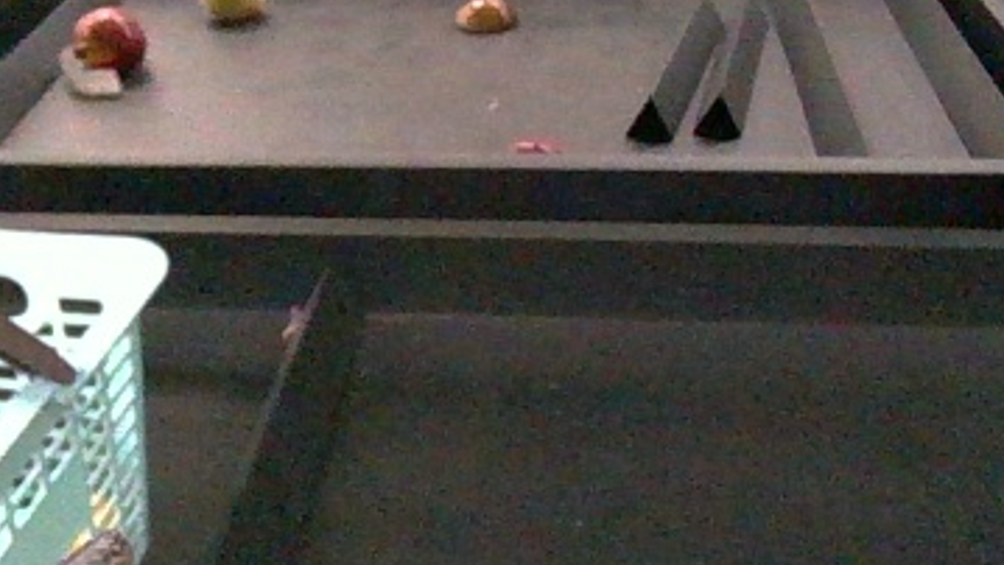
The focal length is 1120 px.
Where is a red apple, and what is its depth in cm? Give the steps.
Position in the image: (104, 37)
Opposite edges: (73, 31), (147, 47)
Size in the image = √((147 − 73)² + (47 − 31)²) = 76 px
True size ≈ 8.1 cm
Distance from the camera = focal length × true size / size in the image = 1120 × 8.1 / 76 = 119.4 cm
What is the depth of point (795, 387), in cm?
78.1
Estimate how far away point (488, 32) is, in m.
1.377
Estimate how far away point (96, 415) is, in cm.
52.5
